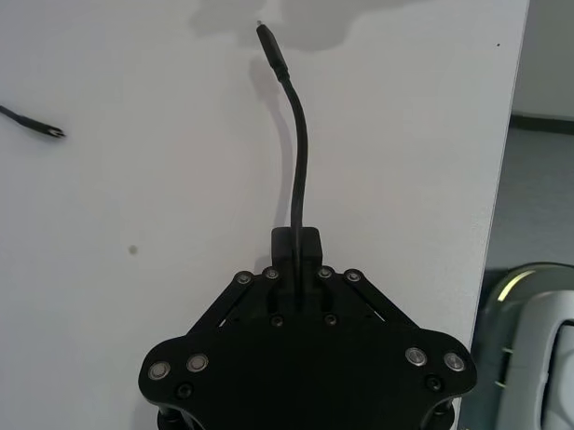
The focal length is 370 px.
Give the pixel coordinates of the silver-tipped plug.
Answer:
(264,33)

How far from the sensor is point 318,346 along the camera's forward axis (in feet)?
0.338

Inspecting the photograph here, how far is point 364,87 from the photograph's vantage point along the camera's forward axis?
0.233 metres

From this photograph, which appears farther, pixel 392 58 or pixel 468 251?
pixel 392 58

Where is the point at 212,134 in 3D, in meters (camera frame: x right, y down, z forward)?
(-0.050, -0.055, 0.248)

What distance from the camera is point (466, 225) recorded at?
0.630ft

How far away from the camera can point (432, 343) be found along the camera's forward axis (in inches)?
4.11

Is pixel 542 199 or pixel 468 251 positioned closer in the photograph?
pixel 468 251

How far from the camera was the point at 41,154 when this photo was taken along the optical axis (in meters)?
0.282

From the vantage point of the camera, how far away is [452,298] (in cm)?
18.3

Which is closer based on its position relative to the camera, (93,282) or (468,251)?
(468,251)

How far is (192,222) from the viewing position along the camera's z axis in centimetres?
23.2

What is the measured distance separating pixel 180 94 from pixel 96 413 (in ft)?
0.693

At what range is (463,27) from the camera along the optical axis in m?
0.230

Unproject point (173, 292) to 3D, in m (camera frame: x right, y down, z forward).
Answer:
(-0.069, 0.047, 0.221)

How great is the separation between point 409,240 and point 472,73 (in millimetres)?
111

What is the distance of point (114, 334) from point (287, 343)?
15.9 cm

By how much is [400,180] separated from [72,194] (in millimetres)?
227
